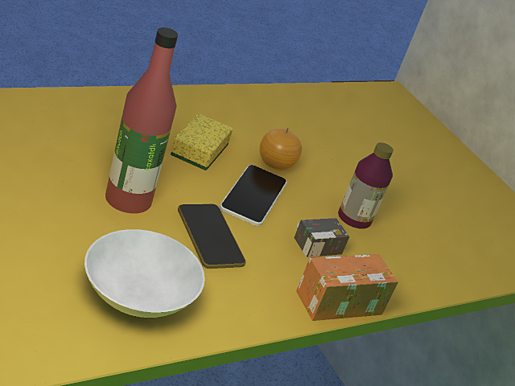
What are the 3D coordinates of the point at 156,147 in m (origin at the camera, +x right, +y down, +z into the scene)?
(-0.152, -0.068, 1.293)

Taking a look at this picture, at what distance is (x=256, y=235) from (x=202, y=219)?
93mm

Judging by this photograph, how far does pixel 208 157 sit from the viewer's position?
1.49 meters

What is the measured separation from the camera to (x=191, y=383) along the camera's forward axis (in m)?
2.17

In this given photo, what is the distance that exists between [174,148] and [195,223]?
196 mm

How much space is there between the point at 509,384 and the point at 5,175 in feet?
3.67

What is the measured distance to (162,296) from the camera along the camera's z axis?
122.0 cm

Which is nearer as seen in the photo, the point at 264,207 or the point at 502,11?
the point at 264,207

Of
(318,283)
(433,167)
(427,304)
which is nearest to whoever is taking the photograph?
(318,283)

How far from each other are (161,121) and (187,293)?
25.6cm

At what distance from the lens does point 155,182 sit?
1.35m

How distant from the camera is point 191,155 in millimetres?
1504

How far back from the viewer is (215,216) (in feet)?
4.58

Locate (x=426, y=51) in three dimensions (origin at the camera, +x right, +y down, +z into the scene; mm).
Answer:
(380, -320, 1938)

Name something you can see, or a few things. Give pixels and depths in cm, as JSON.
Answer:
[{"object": "bowl", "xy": [144, 273], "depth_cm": 124.9}, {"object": "bottle", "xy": [367, 188], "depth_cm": 144.8}]

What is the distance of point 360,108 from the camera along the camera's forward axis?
1859mm

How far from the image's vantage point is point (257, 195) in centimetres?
147.7

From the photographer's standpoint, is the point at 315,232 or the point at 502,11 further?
the point at 502,11
